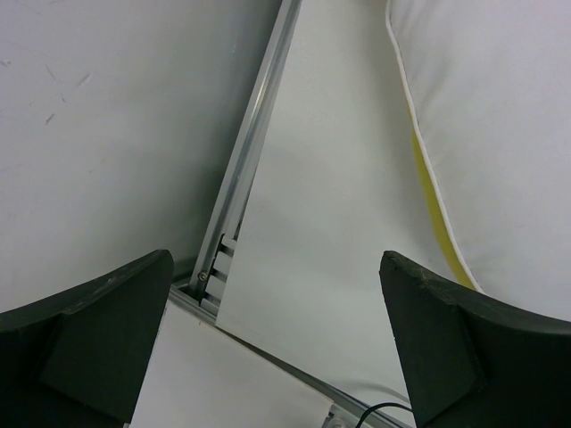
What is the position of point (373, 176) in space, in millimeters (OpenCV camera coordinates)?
(70, -35, 287)

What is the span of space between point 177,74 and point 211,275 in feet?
0.689

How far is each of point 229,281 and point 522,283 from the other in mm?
249

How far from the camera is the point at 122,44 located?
27.7 centimetres

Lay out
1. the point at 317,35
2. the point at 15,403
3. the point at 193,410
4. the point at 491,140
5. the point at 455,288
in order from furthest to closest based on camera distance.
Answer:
the point at 193,410 → the point at 317,35 → the point at 491,140 → the point at 455,288 → the point at 15,403

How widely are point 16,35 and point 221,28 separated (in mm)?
194

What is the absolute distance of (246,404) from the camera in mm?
344

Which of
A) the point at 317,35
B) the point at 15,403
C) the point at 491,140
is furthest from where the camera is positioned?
the point at 317,35

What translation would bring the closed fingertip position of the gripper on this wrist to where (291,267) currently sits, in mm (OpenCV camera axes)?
(9, 28, 173)

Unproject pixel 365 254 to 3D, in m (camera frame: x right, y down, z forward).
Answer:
(0.065, 0.030, 0.295)

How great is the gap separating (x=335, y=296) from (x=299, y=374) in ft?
0.283

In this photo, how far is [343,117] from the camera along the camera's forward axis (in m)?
0.293

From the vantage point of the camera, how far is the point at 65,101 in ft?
0.845

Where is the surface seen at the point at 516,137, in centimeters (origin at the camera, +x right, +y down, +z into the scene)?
(11.5, -4.1, 17.3)

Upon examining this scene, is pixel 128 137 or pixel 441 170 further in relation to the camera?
pixel 128 137

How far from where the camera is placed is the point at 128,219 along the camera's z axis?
0.364 m

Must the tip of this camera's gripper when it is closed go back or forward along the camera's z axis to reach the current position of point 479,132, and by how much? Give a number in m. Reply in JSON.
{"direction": "forward", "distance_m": 0.031}

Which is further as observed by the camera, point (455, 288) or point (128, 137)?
point (128, 137)

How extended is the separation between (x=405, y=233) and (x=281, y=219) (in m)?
0.109

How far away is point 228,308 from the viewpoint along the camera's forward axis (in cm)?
35.2

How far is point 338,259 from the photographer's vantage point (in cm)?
30.4

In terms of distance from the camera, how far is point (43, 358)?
7.3cm

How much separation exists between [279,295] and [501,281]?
0.631 feet

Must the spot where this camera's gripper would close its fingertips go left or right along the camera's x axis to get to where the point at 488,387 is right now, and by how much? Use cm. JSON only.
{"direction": "right", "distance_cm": 4.6}

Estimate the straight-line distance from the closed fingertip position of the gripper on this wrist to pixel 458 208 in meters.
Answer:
0.112

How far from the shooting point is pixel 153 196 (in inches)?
14.93
